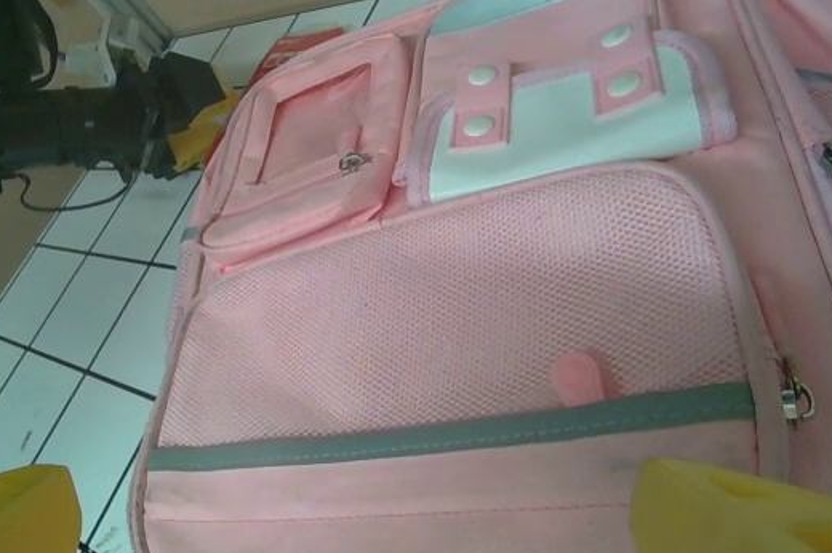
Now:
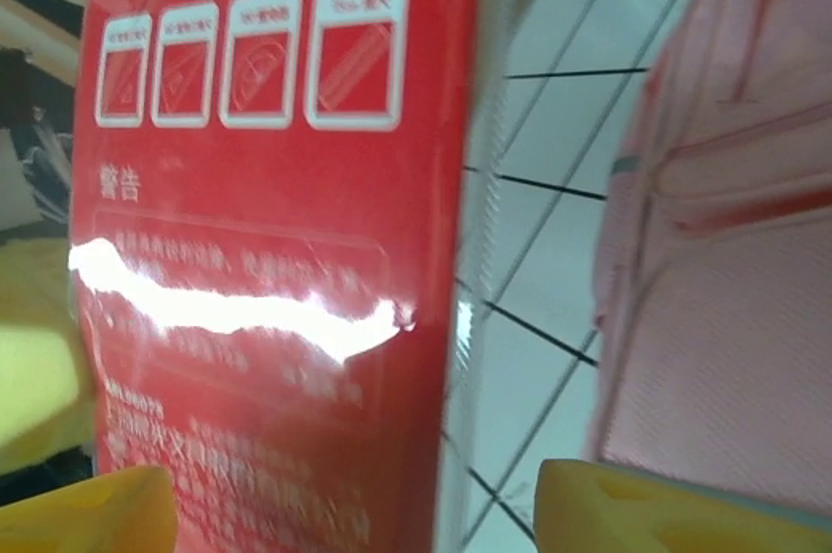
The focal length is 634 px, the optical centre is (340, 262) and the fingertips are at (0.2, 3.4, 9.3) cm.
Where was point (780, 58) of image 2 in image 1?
[282, 156]
